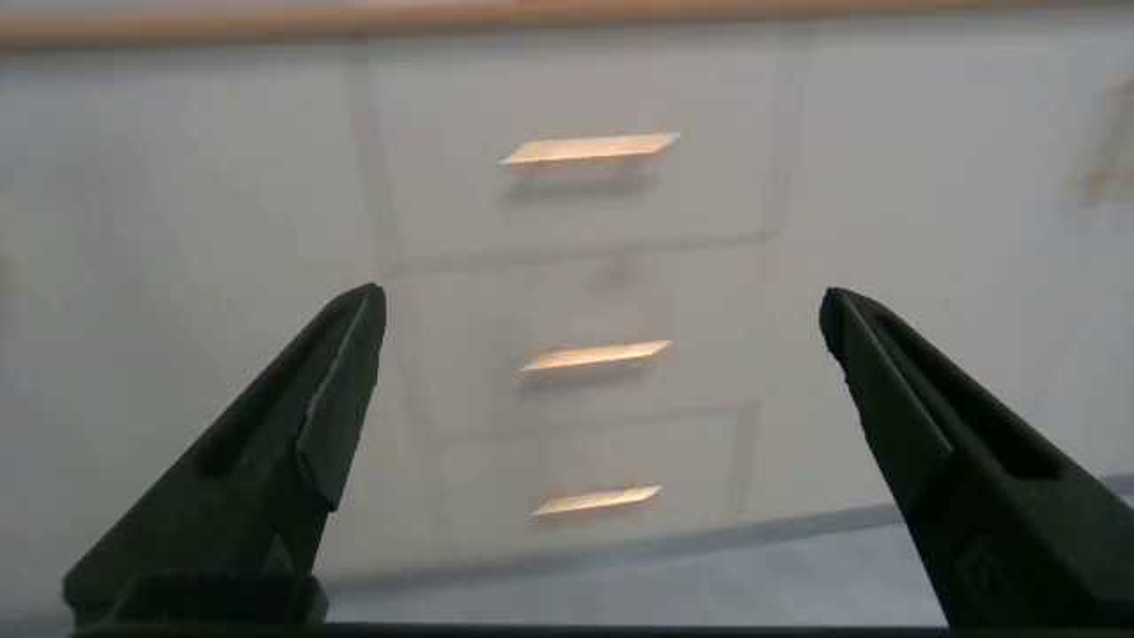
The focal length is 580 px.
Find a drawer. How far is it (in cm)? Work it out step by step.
Location: (479, 94)
Edges: (386, 154), (769, 122)
Span in the image = sqrt((769 - 386)^2 + (154 - 122)^2) = 384 px
Physical span: about 36.7 cm
Depth = focal length * physical span / span in the image = 580 * 36.7 / 384 = 55.4 cm
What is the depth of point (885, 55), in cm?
54.6
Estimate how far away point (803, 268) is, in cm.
64.3
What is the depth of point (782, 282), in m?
0.647
